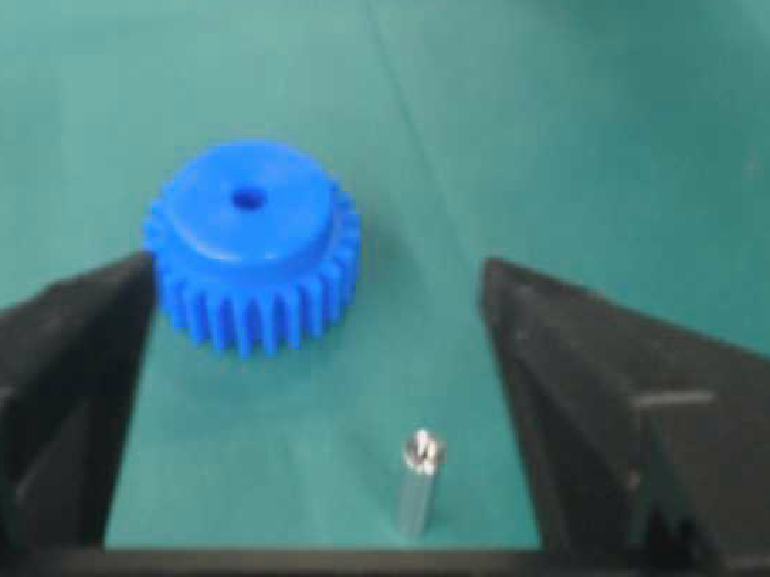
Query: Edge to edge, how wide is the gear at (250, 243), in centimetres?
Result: About 7.6 cm across.
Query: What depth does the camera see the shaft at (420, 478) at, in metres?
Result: I'd say 0.267 m.
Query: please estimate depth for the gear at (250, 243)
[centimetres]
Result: I'd say 31.3 cm.
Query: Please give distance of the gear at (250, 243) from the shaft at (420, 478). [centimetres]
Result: 9.8 cm or so.
